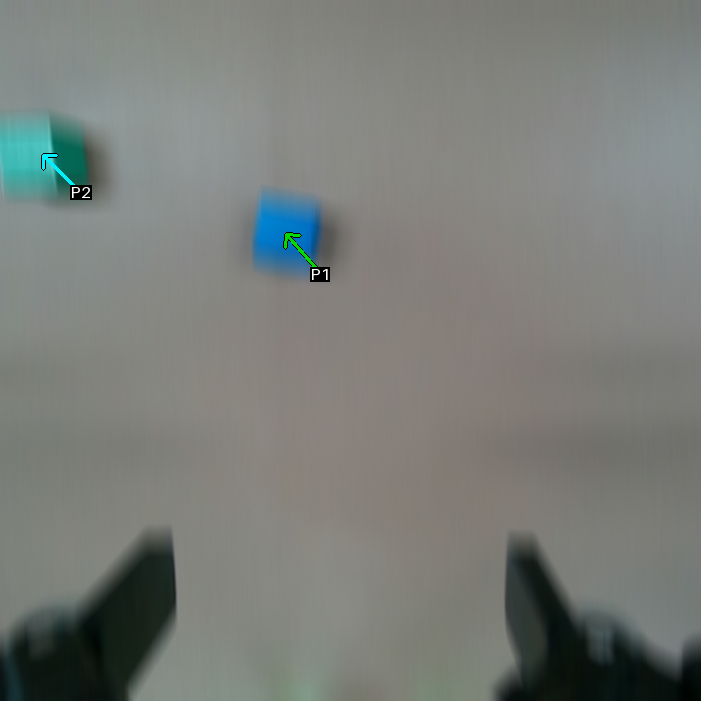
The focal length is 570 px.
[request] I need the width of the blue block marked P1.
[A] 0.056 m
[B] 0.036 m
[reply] [A] 0.056 m
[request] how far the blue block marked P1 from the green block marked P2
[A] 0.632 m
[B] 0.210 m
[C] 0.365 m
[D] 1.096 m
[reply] [B] 0.210 m
